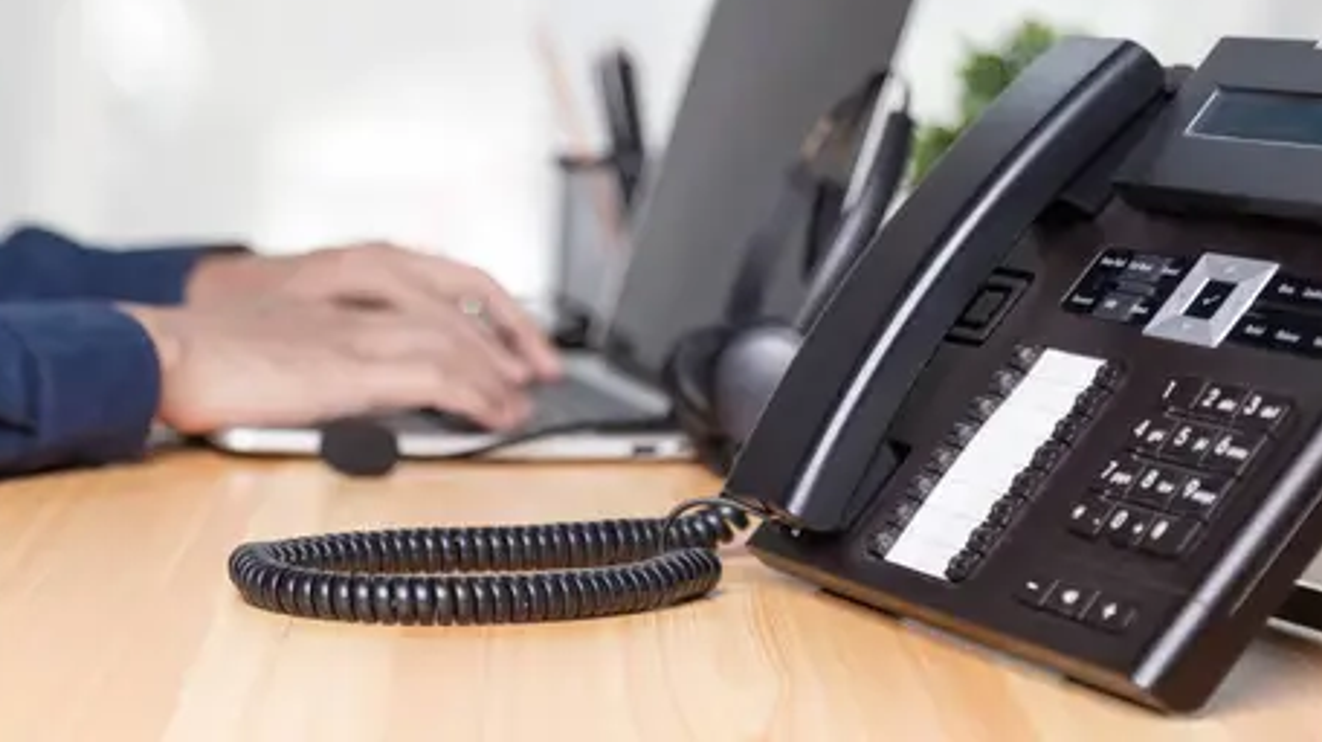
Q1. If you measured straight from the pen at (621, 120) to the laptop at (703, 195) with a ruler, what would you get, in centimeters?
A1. 31.5 cm.

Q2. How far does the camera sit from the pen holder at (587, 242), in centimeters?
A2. 200.0 cm.

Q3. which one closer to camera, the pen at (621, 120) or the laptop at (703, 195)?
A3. The laptop.

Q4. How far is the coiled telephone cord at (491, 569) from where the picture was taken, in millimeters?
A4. 1212 mm.

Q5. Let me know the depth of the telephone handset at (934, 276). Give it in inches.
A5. 45.0 in.

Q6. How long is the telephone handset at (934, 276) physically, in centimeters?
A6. 18.5 cm.

